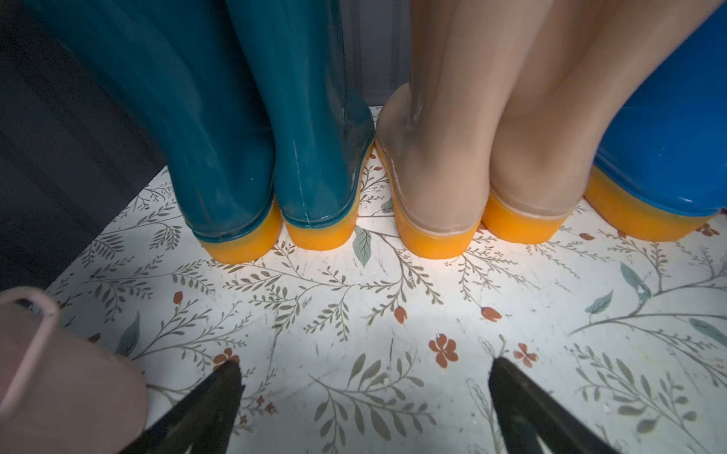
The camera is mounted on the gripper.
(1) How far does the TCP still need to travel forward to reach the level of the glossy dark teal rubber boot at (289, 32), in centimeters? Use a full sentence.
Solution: The forward offset of the glossy dark teal rubber boot at (289, 32) from the gripper's fingertips along the tool axis is 6.1 cm.
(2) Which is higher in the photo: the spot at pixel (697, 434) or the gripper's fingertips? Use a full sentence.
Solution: The gripper's fingertips are higher in the photo.
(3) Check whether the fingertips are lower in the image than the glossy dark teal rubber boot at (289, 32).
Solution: Yes.
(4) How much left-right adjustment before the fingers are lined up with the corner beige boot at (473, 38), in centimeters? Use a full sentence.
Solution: Measured sideways from the fingers, the position of the corner beige boot at (473, 38) is 4.0 cm to the right.
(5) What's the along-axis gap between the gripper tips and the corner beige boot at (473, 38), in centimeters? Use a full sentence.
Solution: In the pointing direction, the distance still to close between the jaws and the corner beige boot at (473, 38) is 4.9 cm.
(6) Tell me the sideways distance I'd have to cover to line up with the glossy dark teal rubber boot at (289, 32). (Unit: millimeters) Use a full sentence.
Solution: Measured left/right from the fingertips, the glossy dark teal rubber boot at (289, 32) sits 30 mm to the left.
